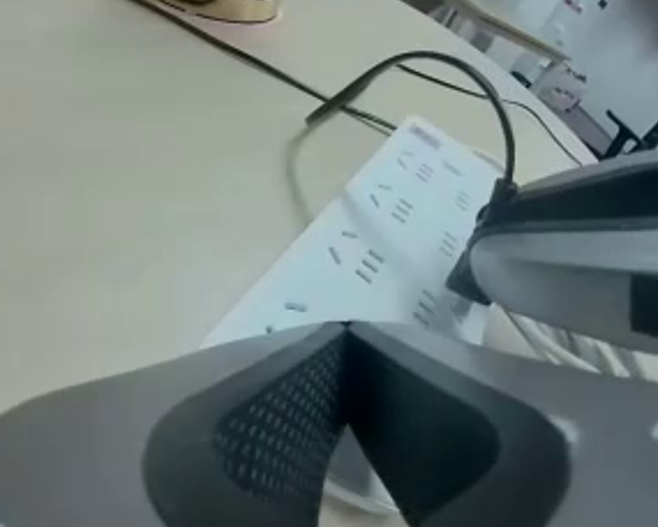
<question>strip visible? (Y/N)</question>
<answer>Y</answer>
<question>The surface at <525, 38> and the surface at <132, 112>: which is further from the camera?</question>
<answer>The surface at <525, 38></answer>
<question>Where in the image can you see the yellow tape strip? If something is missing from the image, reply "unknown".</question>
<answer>unknown</answer>
